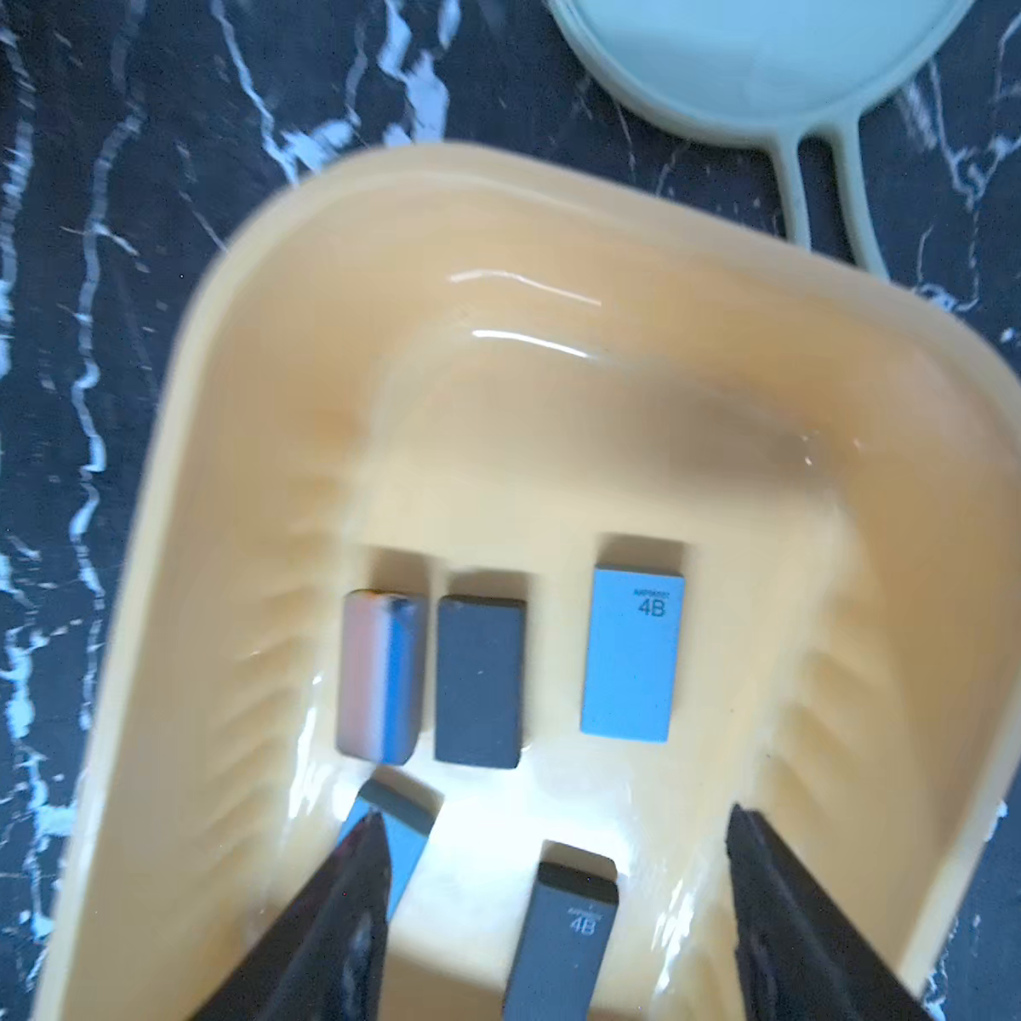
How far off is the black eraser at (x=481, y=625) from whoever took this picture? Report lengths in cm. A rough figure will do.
16cm or so.
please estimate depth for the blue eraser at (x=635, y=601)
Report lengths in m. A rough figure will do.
Roughly 0.16m.
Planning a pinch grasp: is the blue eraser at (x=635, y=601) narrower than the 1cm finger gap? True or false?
False.
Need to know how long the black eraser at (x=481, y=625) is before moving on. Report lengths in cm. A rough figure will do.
around 5cm
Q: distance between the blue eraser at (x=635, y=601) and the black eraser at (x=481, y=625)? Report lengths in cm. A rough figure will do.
My estimate is 4cm.
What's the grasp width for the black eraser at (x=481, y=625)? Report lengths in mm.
It's about 24mm across.
